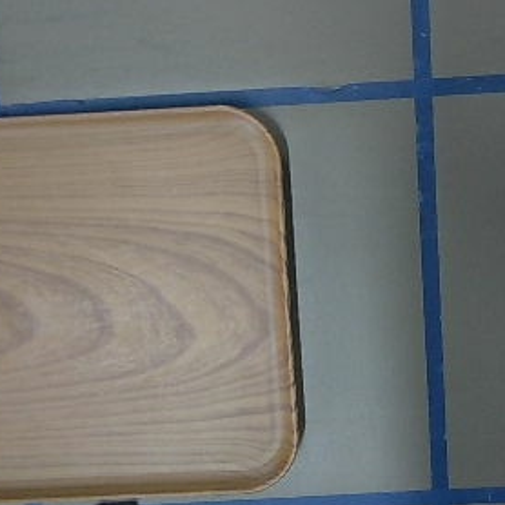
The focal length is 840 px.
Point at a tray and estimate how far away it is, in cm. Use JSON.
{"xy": [8, 309], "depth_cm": 48.8}
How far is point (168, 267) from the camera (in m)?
0.48
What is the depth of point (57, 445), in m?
0.50
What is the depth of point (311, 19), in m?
0.47
